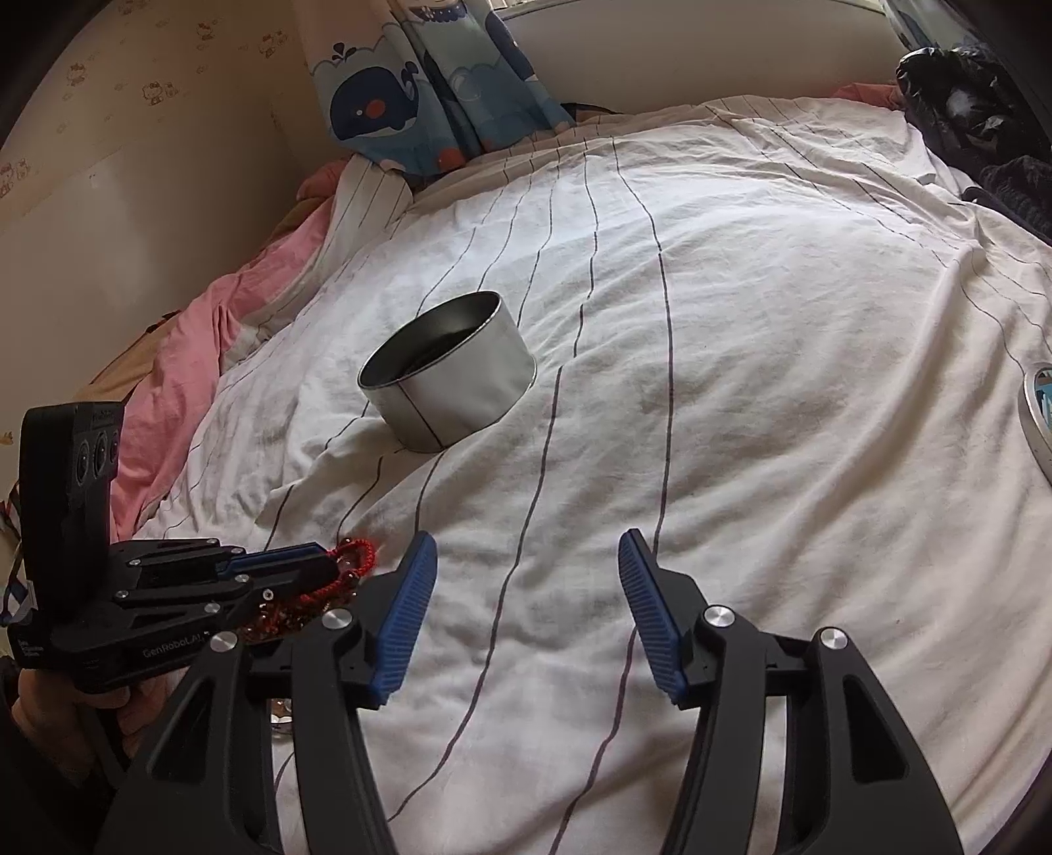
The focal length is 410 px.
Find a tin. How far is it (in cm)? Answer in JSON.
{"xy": [454, 395], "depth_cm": 20.0}
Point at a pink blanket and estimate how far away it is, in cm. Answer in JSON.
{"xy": [198, 369], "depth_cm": 38.6}
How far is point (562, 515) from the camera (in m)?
0.157
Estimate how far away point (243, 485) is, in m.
0.256
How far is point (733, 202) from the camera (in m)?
0.324
